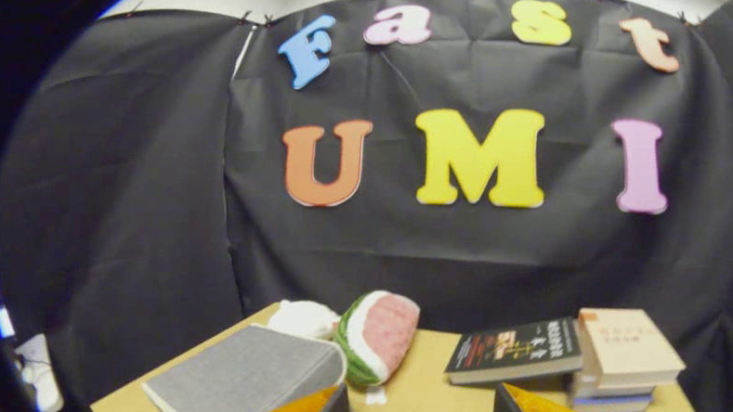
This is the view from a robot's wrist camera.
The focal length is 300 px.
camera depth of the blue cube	Blue cube not found
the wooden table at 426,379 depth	19.1 inches
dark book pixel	517,349
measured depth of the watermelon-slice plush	20.2 inches
